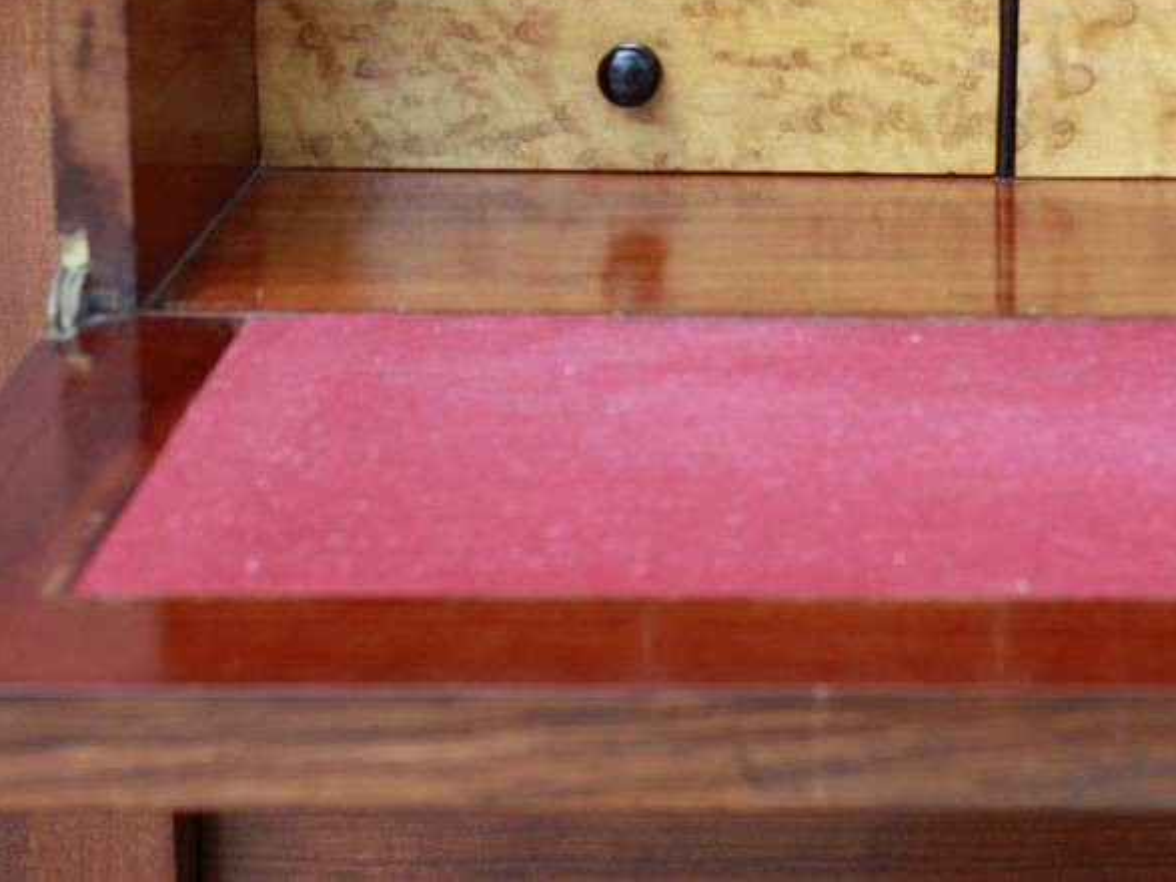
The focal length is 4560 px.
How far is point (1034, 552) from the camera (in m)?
1.121
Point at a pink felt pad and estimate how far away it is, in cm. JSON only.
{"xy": [1004, 460], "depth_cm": 117.3}
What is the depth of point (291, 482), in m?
1.157
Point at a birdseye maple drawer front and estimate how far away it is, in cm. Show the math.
Pixel: (628, 75)
Edges: (263, 69), (996, 79)
Size in the image = √((996 − 263)² + (79 − 69)²) = 733 px
Real size ≈ 22.8 cm
Distance from the camera = focal length × real size ÷ size in the image = 4560 × 22.8 ÷ 733 = 141.8 cm
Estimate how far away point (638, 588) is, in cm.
110.0
